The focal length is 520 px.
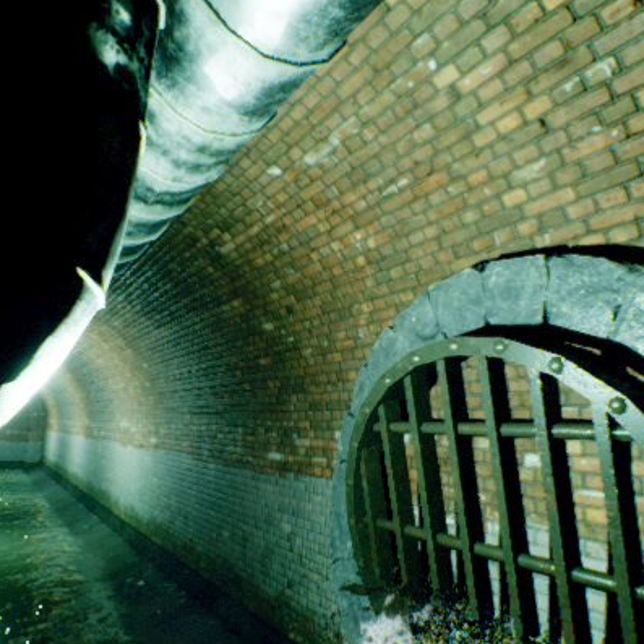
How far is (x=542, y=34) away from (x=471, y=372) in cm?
198

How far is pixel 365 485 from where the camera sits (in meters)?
3.76

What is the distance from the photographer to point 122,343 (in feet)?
33.0

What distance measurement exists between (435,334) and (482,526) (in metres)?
1.25

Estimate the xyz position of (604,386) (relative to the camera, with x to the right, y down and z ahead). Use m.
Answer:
(1.22, 0.29, 2.27)

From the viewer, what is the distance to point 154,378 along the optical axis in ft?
31.6

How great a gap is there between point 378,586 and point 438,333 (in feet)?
6.33

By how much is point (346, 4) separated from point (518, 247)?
1987 millimetres

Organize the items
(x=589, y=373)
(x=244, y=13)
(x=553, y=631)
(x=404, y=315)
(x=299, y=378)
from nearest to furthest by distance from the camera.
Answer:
(x=244, y=13) → (x=589, y=373) → (x=553, y=631) → (x=404, y=315) → (x=299, y=378)

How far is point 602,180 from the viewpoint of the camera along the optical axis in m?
2.67

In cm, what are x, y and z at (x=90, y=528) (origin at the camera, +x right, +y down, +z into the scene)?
(-544, 485, 1154)

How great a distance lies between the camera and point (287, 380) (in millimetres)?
5667

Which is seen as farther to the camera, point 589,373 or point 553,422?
point 553,422

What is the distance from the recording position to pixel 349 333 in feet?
15.2

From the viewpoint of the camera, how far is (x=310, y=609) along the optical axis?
4.79 m

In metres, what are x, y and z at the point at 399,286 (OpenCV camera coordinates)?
(0.58, -0.24, 3.97)

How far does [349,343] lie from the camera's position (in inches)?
184

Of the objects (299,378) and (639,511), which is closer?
(639,511)

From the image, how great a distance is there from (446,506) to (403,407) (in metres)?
0.79

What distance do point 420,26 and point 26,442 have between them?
29.6 metres

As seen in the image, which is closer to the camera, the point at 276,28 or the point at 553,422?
the point at 276,28

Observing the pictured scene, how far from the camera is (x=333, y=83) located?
10.4ft

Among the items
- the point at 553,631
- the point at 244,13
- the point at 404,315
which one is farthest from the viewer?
the point at 404,315
